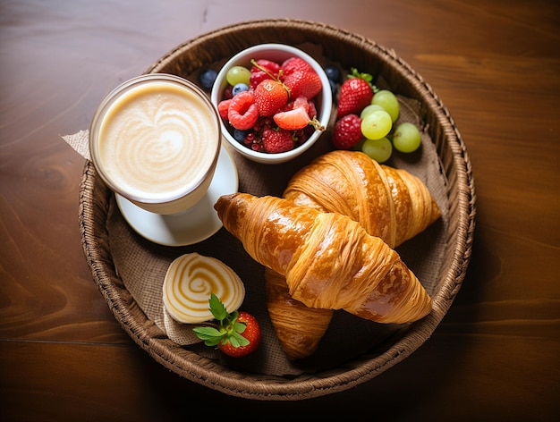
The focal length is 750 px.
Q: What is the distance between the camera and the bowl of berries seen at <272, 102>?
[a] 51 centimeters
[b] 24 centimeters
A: [a]
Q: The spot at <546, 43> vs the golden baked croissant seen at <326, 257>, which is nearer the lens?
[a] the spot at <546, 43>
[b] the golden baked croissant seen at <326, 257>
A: [b]
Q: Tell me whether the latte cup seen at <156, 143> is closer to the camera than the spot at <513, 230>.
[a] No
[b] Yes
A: [b]
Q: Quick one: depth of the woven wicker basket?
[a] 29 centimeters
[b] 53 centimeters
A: [b]
